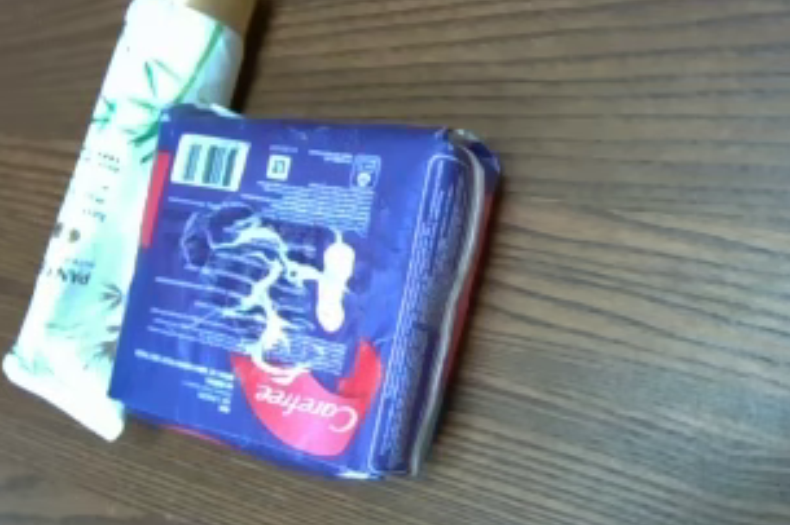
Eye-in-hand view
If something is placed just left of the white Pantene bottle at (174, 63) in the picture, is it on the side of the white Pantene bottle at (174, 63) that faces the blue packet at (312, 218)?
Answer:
No.
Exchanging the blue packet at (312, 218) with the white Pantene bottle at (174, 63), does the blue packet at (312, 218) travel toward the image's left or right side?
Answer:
Left.
